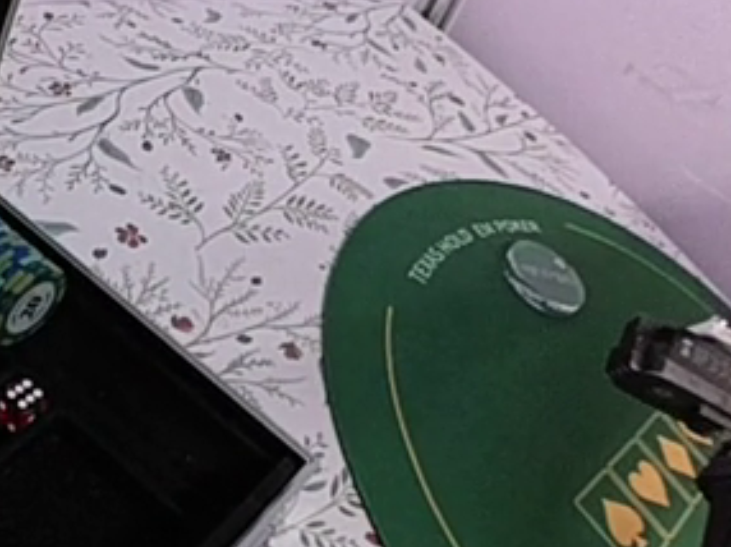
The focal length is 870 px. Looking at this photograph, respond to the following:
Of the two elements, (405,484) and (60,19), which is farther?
(60,19)

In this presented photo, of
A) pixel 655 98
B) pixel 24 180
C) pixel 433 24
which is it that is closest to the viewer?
pixel 24 180

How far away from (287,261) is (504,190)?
0.788ft

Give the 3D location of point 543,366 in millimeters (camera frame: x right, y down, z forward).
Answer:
(106, 53, 512)

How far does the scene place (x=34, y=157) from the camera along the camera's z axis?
0.441 m

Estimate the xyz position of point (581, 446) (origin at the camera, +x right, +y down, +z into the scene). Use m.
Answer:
(0.123, 0.093, 0.476)

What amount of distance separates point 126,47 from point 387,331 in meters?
0.272

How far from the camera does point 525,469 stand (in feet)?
1.444

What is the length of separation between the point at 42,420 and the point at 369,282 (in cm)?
22.6

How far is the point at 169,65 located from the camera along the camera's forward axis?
57.2 centimetres

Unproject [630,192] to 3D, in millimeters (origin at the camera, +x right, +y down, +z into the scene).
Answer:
(260, -82, 832)

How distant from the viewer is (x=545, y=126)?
794 mm

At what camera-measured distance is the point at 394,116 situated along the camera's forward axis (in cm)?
66.1

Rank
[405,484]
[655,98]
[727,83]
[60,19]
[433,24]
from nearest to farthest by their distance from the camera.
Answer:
1. [405,484]
2. [60,19]
3. [727,83]
4. [655,98]
5. [433,24]

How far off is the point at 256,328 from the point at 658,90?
536mm

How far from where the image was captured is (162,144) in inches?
19.66

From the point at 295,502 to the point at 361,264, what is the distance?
0.573 feet

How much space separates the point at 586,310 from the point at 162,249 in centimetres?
29.6

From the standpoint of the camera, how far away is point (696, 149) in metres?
0.781

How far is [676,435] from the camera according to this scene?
0.532 metres

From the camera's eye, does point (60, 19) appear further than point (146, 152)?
Yes

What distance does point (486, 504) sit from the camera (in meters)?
0.409

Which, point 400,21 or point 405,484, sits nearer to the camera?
point 405,484
